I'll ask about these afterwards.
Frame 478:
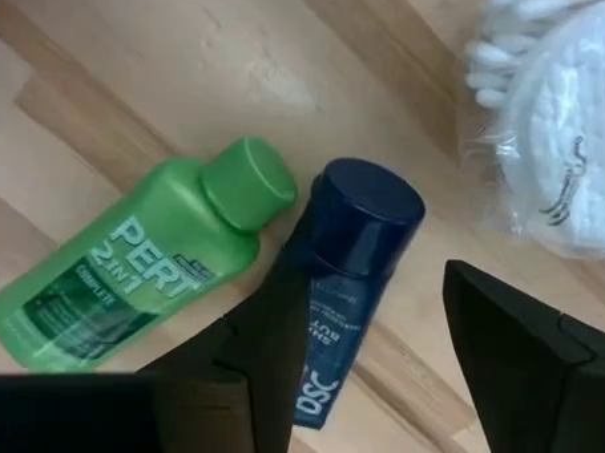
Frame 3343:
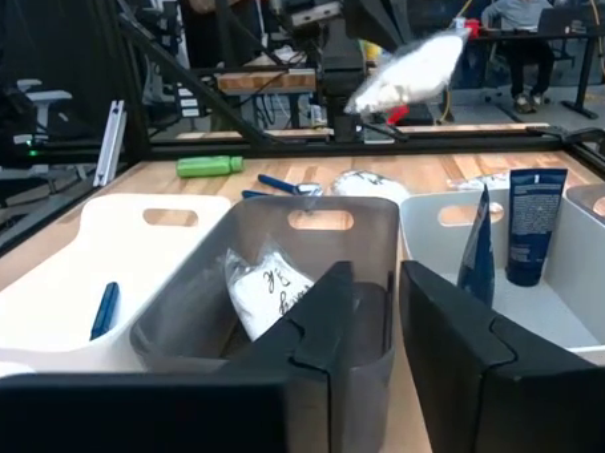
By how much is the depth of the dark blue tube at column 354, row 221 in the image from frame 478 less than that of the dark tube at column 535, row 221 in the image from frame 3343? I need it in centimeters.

25.3 centimeters

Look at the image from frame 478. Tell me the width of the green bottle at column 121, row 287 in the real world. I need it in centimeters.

3.3 centimeters

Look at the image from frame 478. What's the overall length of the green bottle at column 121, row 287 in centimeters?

9.7 centimeters

